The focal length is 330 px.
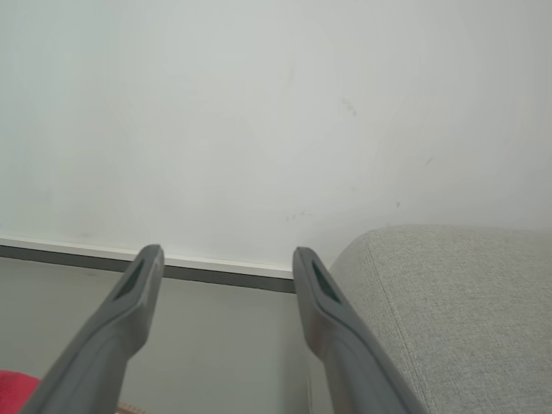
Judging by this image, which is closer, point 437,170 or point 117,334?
point 117,334

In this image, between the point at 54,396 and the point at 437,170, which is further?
the point at 437,170

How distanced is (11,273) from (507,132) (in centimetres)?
111.6

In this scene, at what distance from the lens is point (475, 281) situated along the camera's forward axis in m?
0.321

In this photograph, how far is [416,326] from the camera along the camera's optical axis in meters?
0.290

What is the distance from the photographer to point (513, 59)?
56.6 cm

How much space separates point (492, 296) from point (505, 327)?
0.037 m

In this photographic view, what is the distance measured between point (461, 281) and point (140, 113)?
58.2 centimetres

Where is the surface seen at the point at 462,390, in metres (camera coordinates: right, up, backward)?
(0.130, -0.128, -0.232)

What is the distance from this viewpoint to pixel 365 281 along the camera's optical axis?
37.0cm

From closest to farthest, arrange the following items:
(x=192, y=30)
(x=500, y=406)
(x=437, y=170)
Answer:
(x=500, y=406)
(x=192, y=30)
(x=437, y=170)

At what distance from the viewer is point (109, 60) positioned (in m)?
0.578

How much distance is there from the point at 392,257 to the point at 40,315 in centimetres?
71.4

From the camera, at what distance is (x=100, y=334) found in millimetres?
68

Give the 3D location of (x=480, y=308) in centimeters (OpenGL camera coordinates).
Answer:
(17.2, -8.7, -29.1)

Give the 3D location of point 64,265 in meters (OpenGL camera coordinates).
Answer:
(-0.556, -0.152, -0.789)

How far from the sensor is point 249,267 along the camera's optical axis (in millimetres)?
759

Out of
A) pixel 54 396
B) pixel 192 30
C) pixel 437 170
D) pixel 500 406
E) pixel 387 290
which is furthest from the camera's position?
pixel 437 170

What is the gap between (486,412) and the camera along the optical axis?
0.215m

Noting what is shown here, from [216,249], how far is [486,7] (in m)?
0.634

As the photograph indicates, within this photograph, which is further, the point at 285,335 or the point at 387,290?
the point at 285,335

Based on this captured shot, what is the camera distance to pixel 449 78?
582 mm

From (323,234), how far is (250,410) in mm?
375
